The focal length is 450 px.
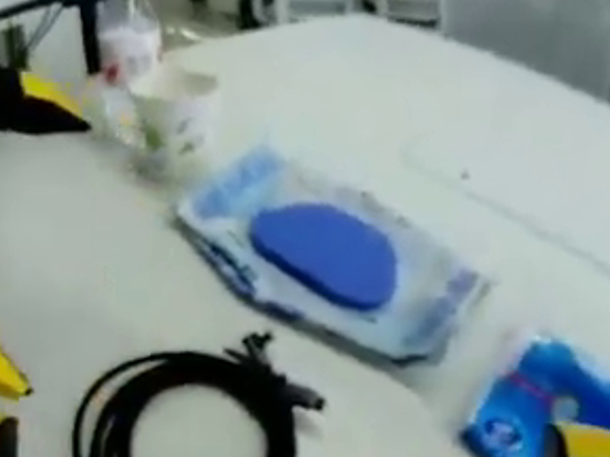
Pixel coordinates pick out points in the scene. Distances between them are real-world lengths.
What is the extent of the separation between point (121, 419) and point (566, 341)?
28.2 centimetres

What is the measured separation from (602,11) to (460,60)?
53.8cm

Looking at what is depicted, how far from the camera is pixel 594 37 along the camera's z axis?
2.951 feet

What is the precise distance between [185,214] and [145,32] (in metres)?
0.184

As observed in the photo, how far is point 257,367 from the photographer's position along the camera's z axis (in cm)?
22.7

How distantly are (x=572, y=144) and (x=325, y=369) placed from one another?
19.62 inches

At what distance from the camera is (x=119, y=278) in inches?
11.02

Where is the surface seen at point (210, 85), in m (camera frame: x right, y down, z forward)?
(-0.077, -0.119, 0.355)

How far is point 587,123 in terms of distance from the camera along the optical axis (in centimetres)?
61.1

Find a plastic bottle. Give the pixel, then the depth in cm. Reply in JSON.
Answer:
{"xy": [130, 22], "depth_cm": 35.3}

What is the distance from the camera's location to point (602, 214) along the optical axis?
0.401m

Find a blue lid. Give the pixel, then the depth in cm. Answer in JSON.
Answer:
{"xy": [333, 257], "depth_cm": 29.9}

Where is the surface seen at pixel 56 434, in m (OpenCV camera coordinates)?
(-0.126, 0.107, 0.187)

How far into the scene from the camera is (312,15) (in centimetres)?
241.6

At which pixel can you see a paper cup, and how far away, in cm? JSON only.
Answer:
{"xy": [170, 115], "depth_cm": 32.3}

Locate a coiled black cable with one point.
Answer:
(189, 451)

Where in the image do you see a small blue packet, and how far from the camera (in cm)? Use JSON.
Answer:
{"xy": [570, 405], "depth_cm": 20.6}

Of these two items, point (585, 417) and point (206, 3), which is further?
point (206, 3)

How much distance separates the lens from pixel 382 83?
0.608 meters

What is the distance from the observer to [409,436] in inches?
8.36

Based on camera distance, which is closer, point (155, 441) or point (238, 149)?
point (155, 441)

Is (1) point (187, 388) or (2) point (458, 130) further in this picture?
(2) point (458, 130)
